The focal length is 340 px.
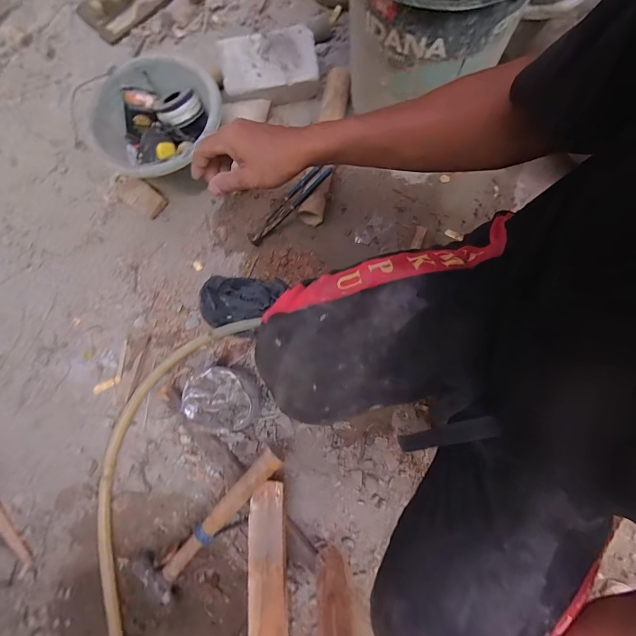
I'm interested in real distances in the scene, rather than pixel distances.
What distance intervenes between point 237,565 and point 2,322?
68.3 cm

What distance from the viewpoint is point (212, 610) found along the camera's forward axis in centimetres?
58.8

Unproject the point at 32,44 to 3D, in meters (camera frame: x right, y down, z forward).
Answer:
(-0.714, -0.684, 0.858)

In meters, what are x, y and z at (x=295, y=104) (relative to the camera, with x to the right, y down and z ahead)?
(-0.051, -0.489, 0.787)

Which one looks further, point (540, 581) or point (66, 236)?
point (66, 236)

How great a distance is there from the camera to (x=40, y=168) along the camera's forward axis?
79.3cm

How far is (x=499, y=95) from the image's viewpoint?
0.29m

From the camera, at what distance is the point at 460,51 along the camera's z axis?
49.9cm

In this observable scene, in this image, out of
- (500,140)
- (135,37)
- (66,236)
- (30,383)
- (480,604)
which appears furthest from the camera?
(135,37)

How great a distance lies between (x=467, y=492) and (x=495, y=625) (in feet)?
0.31

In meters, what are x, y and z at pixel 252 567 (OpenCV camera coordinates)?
(-0.106, 0.406, 0.556)

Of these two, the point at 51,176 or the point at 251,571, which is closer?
the point at 251,571

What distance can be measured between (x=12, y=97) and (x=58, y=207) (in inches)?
12.59

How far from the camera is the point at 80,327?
710 mm

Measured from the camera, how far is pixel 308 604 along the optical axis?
58.6 centimetres

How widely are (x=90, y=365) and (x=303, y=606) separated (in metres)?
0.60

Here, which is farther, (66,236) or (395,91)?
(66,236)

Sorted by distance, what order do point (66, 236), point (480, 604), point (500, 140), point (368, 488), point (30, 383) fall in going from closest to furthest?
point (480, 604) → point (500, 140) → point (368, 488) → point (30, 383) → point (66, 236)

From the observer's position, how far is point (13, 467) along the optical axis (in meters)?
0.65

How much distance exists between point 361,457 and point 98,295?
628 mm

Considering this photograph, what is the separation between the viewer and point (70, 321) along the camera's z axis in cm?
71.3

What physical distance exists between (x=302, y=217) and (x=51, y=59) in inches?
30.34

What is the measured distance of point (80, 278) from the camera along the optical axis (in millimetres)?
732
